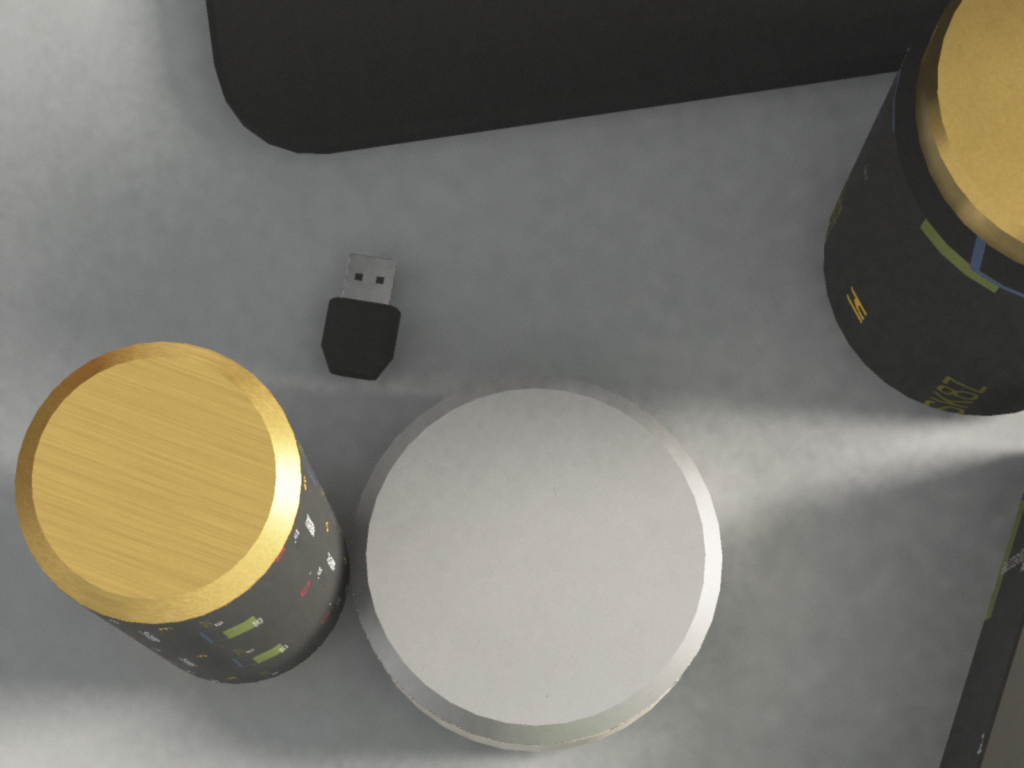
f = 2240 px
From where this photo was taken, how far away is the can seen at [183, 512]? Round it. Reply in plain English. 41 centimeters, roughly.
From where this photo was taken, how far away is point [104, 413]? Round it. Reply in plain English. 41 centimeters, roughly.
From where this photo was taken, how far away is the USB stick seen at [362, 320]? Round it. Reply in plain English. 55 centimeters, roughly.
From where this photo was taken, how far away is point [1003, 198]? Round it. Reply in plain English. 43 centimeters, roughly.
